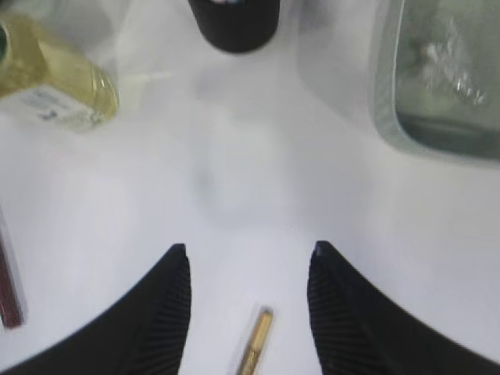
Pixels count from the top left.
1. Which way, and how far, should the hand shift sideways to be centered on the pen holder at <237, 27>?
4 millimetres left
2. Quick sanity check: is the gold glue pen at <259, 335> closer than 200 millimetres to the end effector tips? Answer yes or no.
no
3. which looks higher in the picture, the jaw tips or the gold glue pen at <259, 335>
the jaw tips
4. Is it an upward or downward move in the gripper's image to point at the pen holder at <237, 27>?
up
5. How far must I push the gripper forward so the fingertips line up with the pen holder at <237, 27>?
232 millimetres
